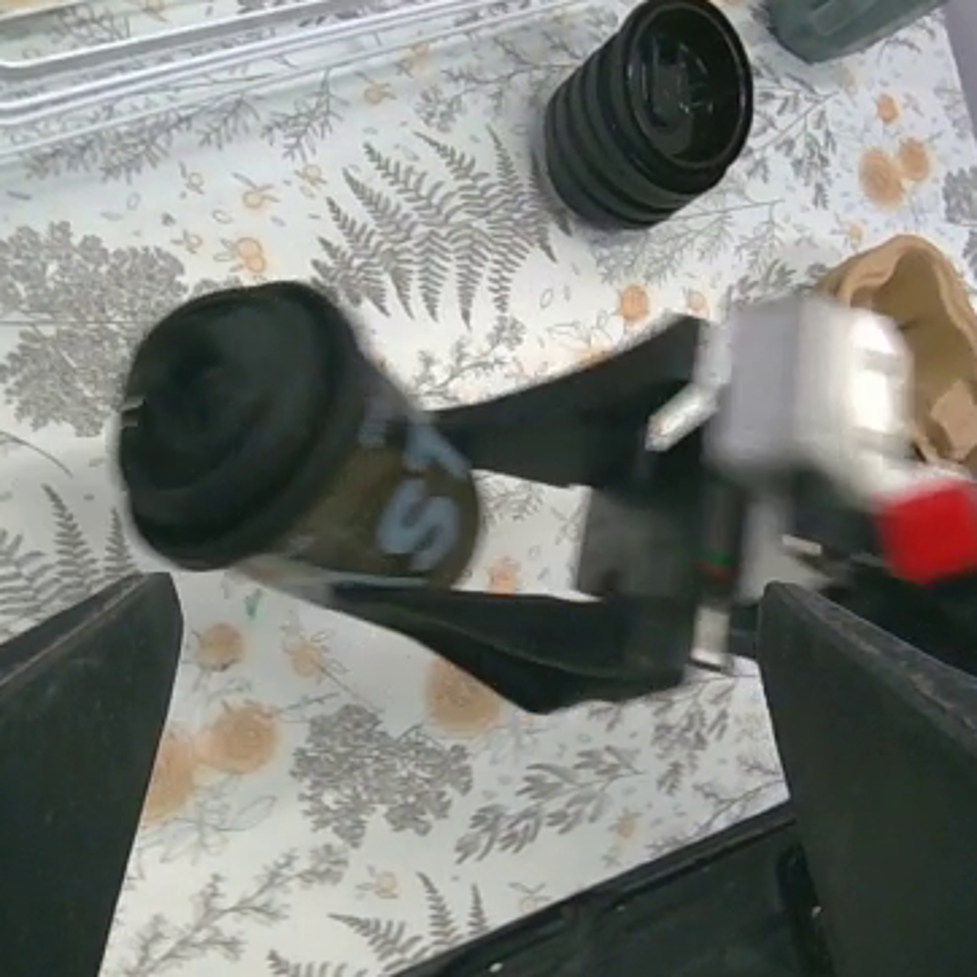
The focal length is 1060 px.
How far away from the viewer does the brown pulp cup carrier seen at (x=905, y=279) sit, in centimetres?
59.7 centimetres
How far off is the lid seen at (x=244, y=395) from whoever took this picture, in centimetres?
26.0 centimetres
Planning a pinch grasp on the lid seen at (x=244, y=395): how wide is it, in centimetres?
6.2 centimetres
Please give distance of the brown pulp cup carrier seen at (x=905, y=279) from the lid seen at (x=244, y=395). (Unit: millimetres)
461 millimetres
